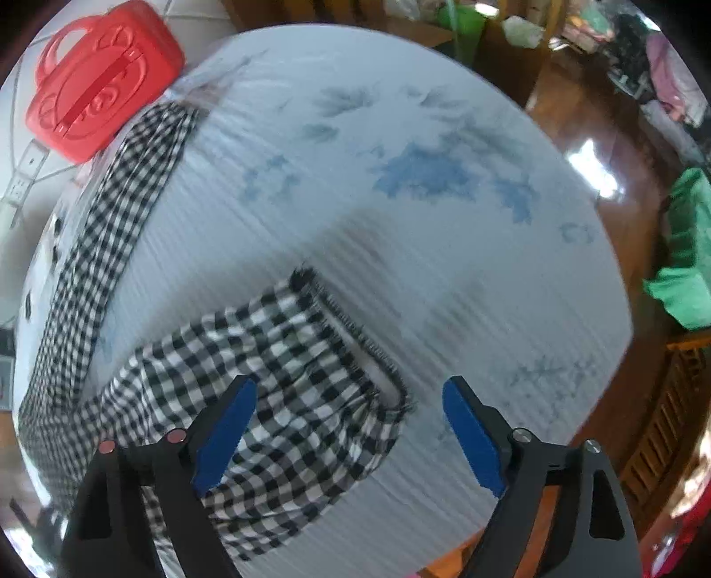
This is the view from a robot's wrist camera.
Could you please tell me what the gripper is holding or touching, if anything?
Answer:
The gripper is open and does not appear to be holding anything, though its left finger is over or against the checkered fabric.
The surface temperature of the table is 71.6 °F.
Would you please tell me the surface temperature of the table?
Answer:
71.6 °F
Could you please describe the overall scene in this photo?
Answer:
A black and white checkered garment lies partly spread out on a pale, rounded table with faded bluish floral patterns. A red plastic case with a handle sits near the upper left, and two dark gripper fingers with blue tips reach in from the bottom. Around the table there is a shiny brown floor with assorted items, including something green at the right.
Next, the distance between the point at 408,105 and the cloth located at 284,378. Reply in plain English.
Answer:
The Euclidean distance from the point at 408,105 to the cloth located at 284,378 measures 26.1 cm.
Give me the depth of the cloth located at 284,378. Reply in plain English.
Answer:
By my estimate, the cloth located at 284,378 is 17.5 cm from the camera.
